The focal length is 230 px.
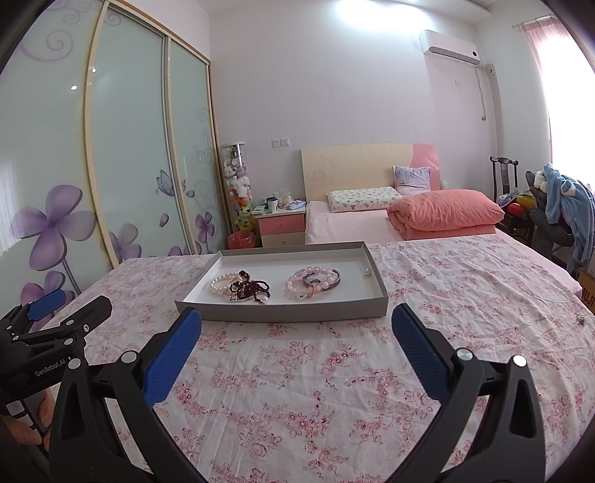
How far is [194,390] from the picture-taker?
0.21 m

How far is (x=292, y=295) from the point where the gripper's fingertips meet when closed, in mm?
255

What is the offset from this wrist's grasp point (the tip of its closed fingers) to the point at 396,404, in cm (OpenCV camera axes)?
(9.7, 12.5, 3.9)

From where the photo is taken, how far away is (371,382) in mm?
202

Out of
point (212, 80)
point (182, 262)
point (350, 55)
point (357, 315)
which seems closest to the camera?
point (357, 315)

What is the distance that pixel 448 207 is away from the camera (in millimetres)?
1094

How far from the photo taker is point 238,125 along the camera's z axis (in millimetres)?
2163

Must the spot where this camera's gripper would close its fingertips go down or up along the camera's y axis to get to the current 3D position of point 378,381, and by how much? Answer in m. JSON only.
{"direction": "down", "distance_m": 0.114}

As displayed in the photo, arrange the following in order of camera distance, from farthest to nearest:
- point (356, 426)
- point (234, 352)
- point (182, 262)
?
point (182, 262)
point (234, 352)
point (356, 426)

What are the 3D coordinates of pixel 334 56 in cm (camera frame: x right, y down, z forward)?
(40.1, -196.1, 182.9)

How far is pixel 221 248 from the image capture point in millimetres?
2291

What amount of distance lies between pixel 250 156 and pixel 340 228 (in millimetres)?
1338

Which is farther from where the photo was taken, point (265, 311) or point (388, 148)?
point (388, 148)

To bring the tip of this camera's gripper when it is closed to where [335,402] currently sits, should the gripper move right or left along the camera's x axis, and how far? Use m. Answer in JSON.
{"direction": "right", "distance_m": 0.037}

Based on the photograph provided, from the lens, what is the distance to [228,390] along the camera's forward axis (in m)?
0.21

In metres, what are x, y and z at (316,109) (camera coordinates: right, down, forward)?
(0.200, -1.352, 2.067)

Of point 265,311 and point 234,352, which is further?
point 265,311

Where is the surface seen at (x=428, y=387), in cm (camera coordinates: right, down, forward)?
(5.0, 5.6, 6.4)

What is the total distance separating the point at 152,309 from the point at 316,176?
82.14 inches

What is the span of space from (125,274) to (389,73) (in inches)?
108.91

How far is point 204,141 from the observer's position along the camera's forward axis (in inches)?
77.47

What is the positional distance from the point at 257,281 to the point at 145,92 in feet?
5.24

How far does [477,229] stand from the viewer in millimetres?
1053

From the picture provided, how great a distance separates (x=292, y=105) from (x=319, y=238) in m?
1.51

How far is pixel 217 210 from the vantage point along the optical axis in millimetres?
2242

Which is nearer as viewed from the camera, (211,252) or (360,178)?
(211,252)

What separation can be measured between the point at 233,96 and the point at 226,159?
29.20 inches
